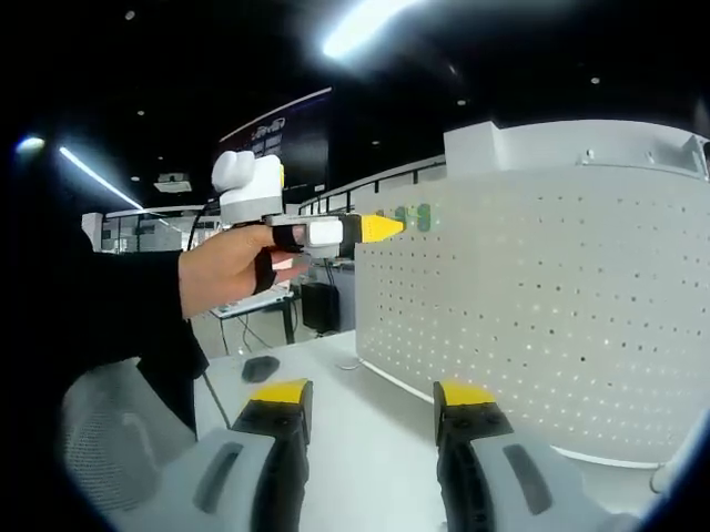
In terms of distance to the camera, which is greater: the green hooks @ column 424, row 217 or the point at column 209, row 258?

The green hooks @ column 424, row 217.

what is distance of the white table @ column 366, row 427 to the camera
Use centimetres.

Approximately 30.7 centimeters.

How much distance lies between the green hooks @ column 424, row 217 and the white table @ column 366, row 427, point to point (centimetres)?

Approximately 34.0 centimeters.

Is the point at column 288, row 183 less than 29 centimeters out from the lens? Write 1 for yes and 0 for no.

0

